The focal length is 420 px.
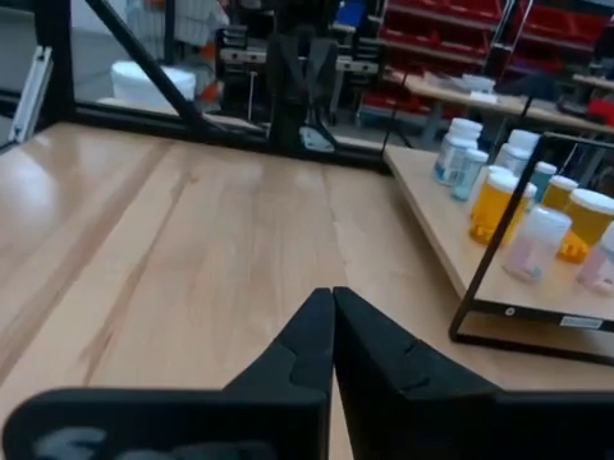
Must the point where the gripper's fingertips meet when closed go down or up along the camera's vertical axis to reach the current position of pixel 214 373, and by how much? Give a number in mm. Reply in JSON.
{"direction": "down", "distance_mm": 77}

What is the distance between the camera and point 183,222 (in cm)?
43.9

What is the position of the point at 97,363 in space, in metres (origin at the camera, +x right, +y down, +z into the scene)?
(-0.136, 0.087, 0.261)

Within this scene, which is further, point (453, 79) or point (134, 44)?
point (453, 79)

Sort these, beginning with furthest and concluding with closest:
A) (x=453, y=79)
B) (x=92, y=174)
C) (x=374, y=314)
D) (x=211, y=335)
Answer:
(x=453, y=79)
(x=92, y=174)
(x=211, y=335)
(x=374, y=314)

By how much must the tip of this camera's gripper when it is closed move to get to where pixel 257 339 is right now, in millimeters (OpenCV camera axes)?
(-43, 63, 201)

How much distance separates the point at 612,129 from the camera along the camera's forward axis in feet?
8.350

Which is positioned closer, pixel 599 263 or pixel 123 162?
pixel 599 263

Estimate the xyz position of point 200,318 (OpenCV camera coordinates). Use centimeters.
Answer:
(-8.3, 6.9, 31.7)

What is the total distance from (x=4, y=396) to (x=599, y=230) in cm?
50.4

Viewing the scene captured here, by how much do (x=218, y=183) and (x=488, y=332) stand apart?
36.3 centimetres

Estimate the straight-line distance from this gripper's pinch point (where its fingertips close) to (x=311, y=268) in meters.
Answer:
0.302

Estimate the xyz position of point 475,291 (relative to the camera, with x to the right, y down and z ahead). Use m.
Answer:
(0.132, 0.049, 0.330)

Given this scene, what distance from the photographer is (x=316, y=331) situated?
77 millimetres

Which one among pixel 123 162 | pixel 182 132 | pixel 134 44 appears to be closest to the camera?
pixel 123 162

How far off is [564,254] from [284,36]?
0.362m

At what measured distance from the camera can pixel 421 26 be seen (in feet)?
13.688

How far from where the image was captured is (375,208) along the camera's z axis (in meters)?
0.571

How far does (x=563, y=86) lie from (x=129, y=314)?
3.876 metres

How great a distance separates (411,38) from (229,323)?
4.471m

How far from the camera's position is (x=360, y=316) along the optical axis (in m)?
0.085

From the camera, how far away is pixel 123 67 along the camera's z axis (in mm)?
2264

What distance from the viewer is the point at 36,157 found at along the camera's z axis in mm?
504

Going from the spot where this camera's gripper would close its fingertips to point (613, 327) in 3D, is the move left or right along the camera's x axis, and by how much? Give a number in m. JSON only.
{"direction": "right", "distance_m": 0.248}

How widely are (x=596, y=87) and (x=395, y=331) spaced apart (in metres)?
4.095

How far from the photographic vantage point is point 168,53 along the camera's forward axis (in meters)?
2.499

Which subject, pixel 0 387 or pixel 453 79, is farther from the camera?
pixel 453 79
